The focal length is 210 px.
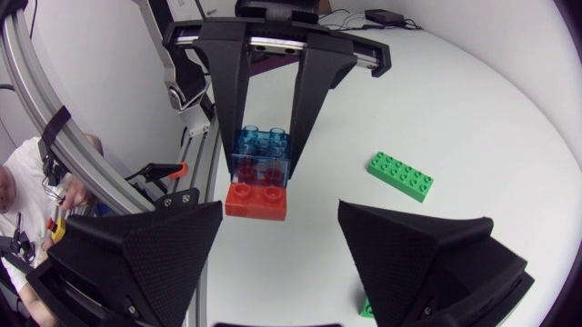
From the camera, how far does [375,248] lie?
2.60 inches

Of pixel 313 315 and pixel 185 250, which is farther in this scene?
pixel 313 315

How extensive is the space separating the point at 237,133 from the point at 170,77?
323 mm

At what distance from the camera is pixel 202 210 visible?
85 millimetres

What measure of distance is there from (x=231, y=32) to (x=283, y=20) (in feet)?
0.103

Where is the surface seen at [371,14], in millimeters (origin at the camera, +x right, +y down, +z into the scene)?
(478, -749, 865)

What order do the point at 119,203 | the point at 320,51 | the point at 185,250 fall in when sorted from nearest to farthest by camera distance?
the point at 185,250, the point at 320,51, the point at 119,203

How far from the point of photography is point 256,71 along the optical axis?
0.694 m

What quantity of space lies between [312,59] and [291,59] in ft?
2.137

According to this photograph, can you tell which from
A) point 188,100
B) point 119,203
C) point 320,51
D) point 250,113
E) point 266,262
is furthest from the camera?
point 250,113

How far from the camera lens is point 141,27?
1.299m

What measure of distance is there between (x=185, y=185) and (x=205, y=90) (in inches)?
9.03

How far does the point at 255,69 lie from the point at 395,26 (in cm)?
70.5

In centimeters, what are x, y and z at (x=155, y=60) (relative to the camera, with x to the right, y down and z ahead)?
(-121.1, -88.1, 155.5)

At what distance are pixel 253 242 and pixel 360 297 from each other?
0.157 m

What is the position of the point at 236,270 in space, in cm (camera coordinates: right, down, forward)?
(-6.1, 15.4, 23.6)

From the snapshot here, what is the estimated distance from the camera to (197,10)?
6.894 ft

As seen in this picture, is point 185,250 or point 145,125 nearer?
point 185,250

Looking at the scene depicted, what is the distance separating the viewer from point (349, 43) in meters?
0.110

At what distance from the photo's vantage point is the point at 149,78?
1452mm

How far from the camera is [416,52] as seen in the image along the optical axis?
523mm

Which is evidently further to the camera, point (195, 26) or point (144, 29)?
point (144, 29)

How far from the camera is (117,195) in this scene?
0.534 ft
